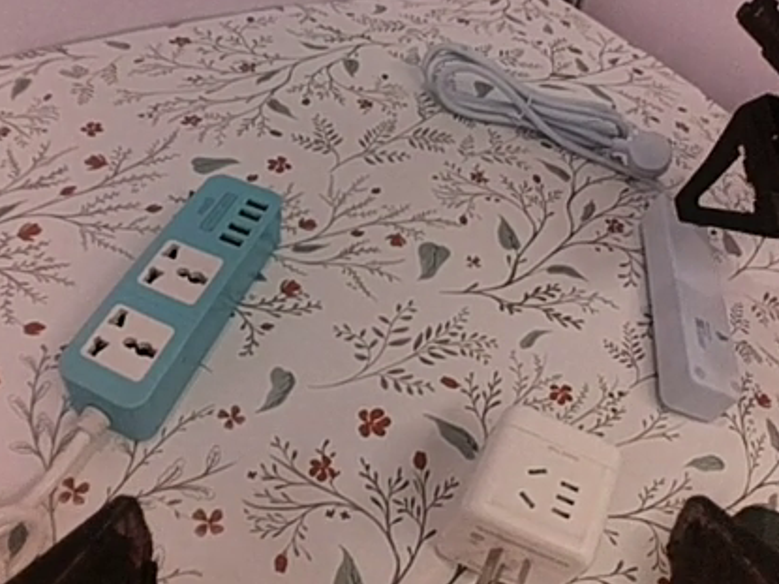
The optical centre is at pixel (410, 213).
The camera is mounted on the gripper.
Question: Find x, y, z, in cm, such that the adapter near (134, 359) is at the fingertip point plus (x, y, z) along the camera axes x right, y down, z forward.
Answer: (-12.3, 1.3, 17.1)

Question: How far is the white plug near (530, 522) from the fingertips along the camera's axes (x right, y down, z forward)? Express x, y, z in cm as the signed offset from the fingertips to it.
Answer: (4.5, 6.2, 12.4)

